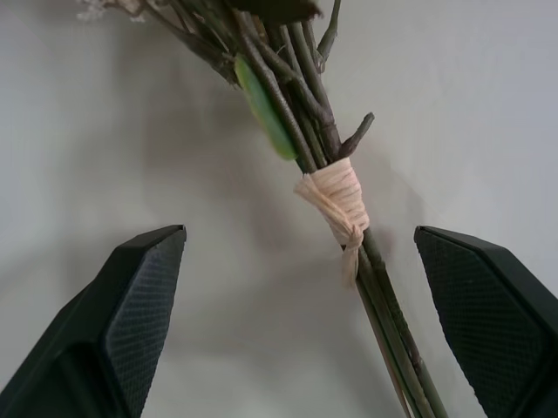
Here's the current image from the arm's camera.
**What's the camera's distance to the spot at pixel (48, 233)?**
10.9 cm

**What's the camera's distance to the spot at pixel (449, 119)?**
11.4 cm

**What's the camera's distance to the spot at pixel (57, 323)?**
6.0 cm

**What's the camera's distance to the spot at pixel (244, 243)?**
10.8 cm

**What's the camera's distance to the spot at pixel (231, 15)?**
7.8 cm

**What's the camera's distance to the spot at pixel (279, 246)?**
10.7 cm

